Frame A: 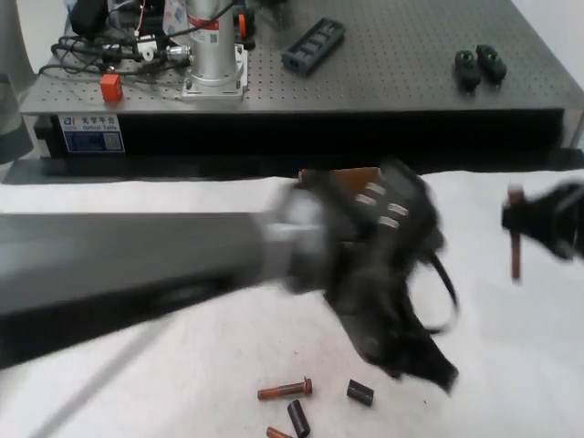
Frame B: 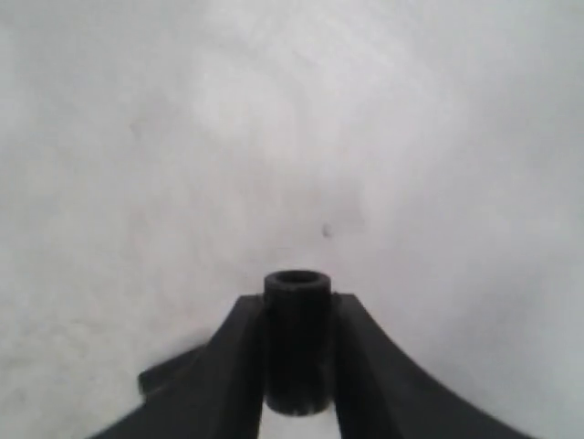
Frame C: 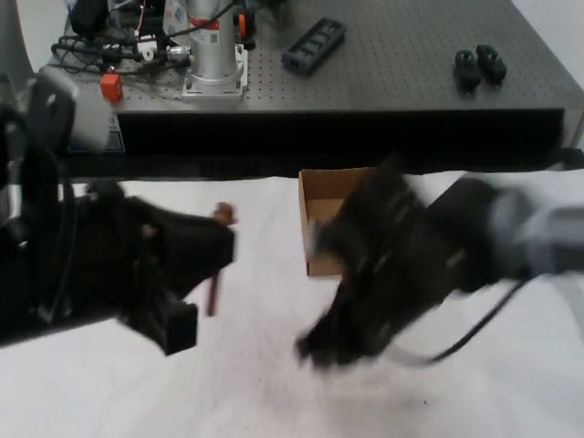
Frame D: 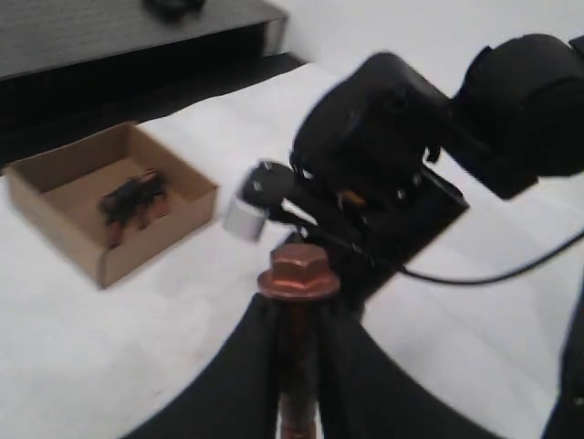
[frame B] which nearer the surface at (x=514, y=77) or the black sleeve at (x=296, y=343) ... black sleeve at (x=296, y=343)
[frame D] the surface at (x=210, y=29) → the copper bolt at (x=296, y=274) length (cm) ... 77
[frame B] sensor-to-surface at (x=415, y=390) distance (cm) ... 7
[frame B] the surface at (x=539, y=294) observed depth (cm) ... 24
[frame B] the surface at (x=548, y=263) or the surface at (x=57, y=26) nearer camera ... surface at (x=57, y=26)
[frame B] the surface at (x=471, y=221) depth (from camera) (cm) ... 24
